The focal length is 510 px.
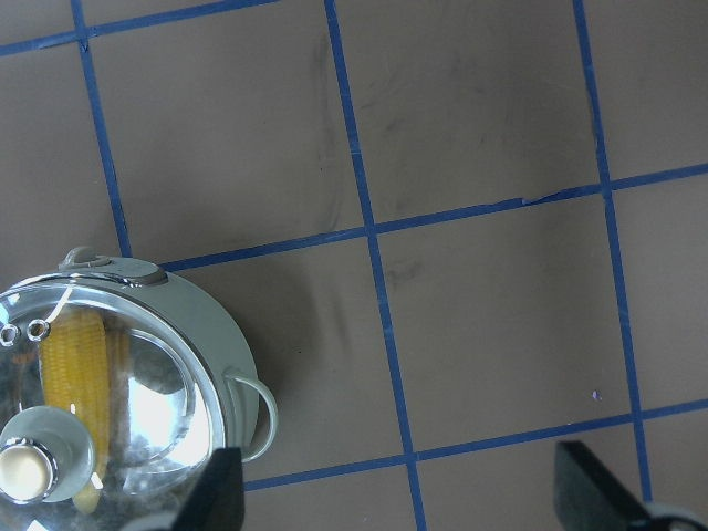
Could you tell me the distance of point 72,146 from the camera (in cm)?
49.9

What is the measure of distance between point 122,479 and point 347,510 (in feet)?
0.773

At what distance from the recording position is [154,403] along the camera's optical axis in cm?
39.2

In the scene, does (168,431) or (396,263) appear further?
(396,263)

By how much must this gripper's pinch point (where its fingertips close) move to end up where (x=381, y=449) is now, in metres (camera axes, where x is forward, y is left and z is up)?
(0.365, -0.010, -0.133)

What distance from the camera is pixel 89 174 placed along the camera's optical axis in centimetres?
50.2

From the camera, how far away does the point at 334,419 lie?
1.713 ft

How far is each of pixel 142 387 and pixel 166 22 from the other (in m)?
0.342

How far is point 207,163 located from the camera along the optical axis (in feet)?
1.644

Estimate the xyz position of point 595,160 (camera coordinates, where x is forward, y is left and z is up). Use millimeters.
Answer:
(502, -231, 99)

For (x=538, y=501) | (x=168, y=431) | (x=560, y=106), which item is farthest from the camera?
(x=538, y=501)

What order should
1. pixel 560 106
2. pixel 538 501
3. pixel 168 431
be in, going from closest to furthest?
1. pixel 168 431
2. pixel 560 106
3. pixel 538 501

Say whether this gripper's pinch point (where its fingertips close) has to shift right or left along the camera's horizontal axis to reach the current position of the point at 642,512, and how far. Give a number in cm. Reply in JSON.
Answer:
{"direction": "right", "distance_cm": 5.0}

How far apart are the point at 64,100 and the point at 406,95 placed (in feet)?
1.091

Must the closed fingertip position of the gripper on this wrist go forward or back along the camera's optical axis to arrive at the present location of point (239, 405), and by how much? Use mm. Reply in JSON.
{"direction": "forward", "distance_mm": 254}

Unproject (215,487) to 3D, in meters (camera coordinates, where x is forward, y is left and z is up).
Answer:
(0.121, 0.035, -0.053)

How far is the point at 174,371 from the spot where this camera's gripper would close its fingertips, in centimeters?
27.6

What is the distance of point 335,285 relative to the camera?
51.1 centimetres

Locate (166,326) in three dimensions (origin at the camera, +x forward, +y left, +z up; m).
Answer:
(0.378, 0.144, -0.048)

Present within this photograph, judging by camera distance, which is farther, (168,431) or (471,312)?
(471,312)

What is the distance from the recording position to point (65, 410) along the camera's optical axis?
356 millimetres

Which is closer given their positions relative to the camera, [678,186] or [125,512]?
[125,512]

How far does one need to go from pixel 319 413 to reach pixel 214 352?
0.526ft

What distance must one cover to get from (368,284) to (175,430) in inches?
8.63

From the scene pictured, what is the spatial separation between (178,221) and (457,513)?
0.413m

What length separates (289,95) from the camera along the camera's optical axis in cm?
49.6

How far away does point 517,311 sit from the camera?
1.686ft
